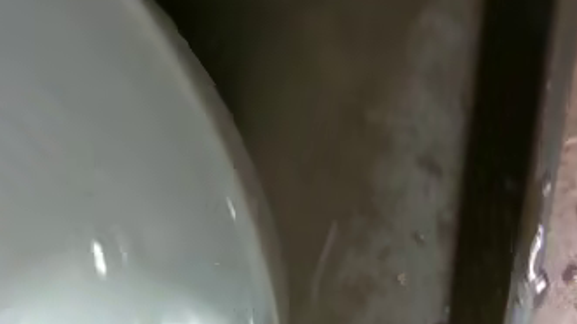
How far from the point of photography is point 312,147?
5.16 inches

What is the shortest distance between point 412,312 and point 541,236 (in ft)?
0.11

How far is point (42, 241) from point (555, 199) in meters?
0.11

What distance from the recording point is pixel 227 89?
0.431 ft

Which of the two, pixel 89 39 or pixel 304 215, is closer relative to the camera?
pixel 89 39

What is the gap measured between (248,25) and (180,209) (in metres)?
0.04

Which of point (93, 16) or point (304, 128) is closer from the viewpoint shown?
point (93, 16)

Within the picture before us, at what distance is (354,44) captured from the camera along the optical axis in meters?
0.12

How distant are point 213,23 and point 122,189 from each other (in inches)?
1.69

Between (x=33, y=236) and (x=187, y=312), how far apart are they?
0.119ft

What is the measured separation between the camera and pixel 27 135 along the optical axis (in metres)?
0.11

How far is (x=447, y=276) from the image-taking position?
133mm

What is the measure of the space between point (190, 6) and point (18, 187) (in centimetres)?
5.4

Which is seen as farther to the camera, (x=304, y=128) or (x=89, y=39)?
(x=304, y=128)

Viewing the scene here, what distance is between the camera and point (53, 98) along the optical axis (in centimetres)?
11.1

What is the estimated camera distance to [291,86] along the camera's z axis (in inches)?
5.06

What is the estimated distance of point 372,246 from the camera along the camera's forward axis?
0.13m

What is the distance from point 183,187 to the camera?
0.11 m

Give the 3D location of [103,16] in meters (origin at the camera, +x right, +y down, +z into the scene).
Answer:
(-0.035, -0.028, 0.107)

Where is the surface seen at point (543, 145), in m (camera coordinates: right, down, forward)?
(0.055, -0.004, 0.122)

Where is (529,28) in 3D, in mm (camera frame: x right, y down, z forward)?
(49, -27, 116)
